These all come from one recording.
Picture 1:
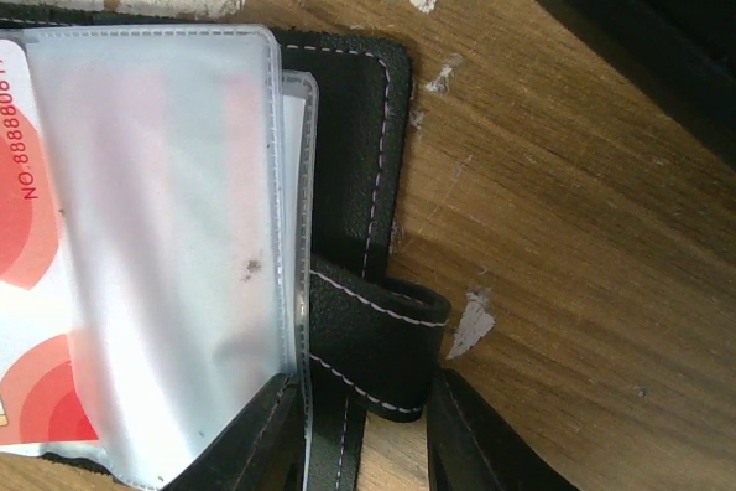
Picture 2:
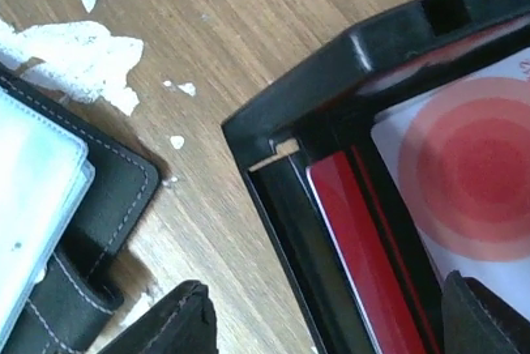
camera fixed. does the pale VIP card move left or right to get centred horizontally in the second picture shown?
Left.
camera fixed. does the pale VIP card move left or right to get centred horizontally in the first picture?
Right.
